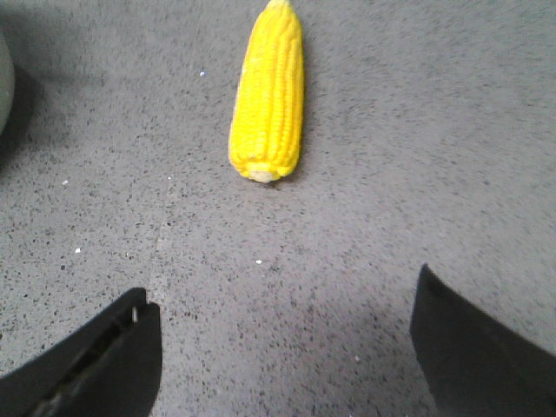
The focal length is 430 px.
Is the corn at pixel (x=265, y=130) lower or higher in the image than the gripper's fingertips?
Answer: higher
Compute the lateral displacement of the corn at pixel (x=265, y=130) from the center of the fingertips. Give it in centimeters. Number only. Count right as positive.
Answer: -1.1
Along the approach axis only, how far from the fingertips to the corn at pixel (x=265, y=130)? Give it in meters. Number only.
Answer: 0.195
